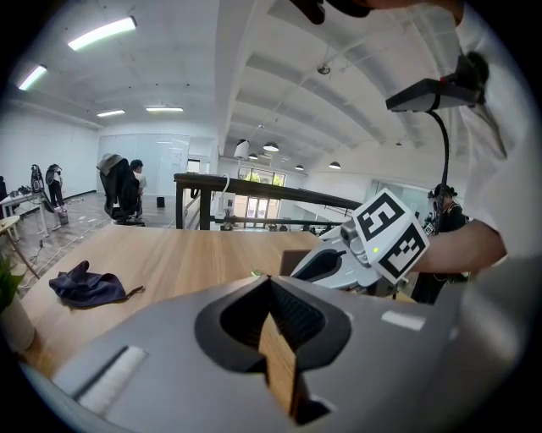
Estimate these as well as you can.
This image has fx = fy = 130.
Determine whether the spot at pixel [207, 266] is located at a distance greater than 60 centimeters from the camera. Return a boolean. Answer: false
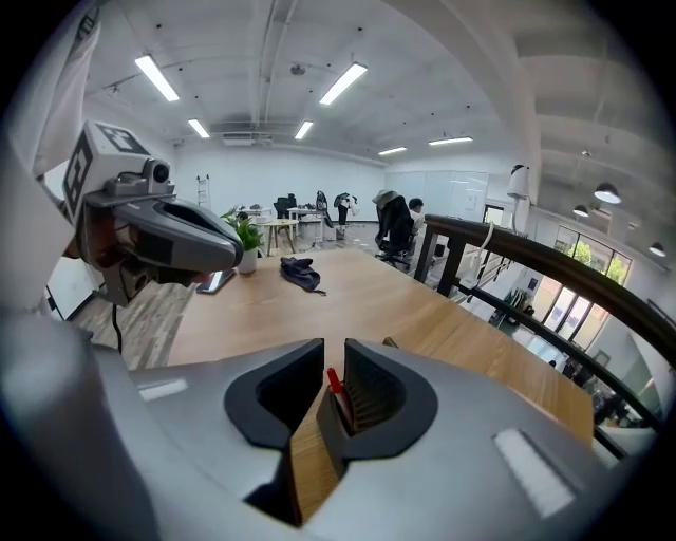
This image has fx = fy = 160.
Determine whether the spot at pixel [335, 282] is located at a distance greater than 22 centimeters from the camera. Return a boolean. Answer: true
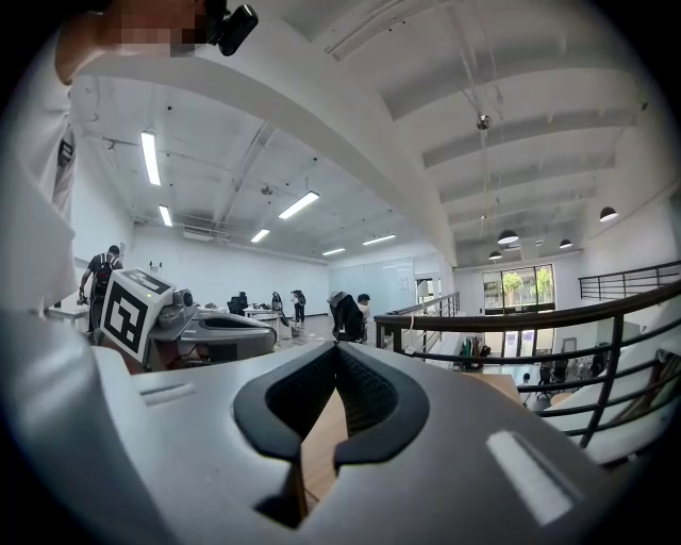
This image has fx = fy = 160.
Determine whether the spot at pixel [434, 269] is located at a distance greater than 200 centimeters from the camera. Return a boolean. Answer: true
